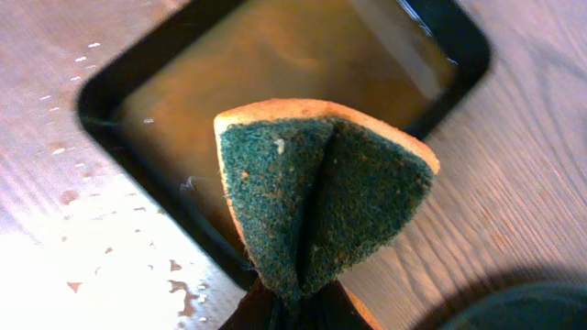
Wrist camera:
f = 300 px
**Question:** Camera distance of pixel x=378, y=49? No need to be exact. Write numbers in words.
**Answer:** Twenty-six centimetres

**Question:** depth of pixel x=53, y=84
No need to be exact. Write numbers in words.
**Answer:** Twenty-two centimetres

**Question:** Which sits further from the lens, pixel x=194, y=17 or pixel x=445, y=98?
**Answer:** Pixel x=445, y=98

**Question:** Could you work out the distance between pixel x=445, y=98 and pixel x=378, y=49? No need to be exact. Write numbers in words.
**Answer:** Seven centimetres

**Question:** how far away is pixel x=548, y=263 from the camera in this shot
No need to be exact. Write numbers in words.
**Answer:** Twenty-nine centimetres

